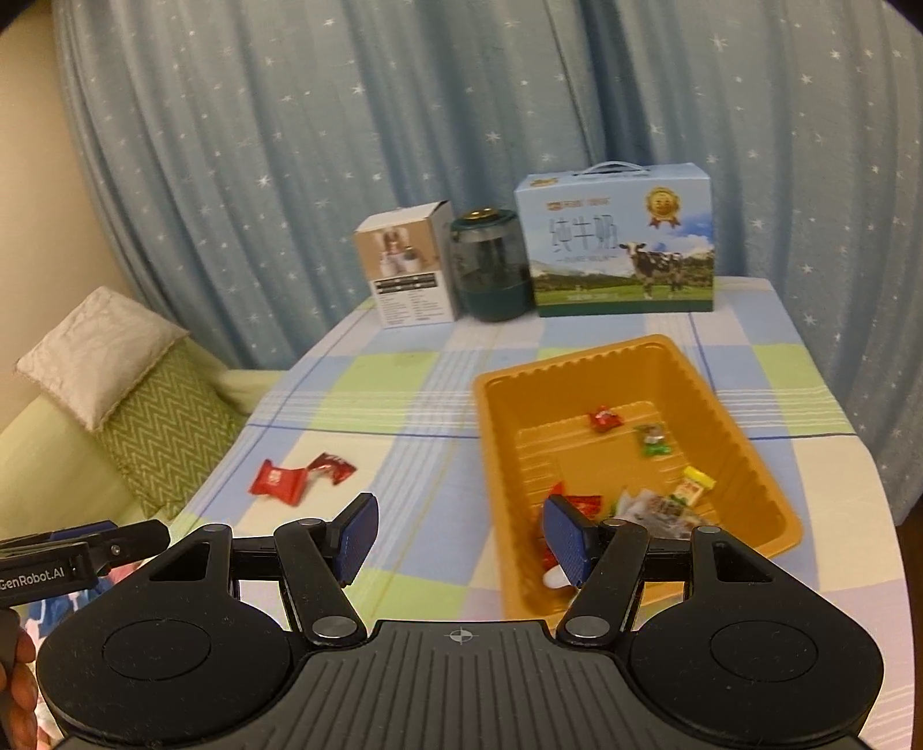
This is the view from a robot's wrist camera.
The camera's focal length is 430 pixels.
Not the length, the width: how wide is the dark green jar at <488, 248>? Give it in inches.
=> approximately 4.5 in
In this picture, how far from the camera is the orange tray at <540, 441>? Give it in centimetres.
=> approximately 44.1 cm
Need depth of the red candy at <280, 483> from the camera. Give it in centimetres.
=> approximately 46.0 cm
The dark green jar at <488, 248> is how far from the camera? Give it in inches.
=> approximately 24.1 in
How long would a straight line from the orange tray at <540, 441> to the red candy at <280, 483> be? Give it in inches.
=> approximately 11.6 in
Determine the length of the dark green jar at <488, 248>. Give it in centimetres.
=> approximately 17.5 cm
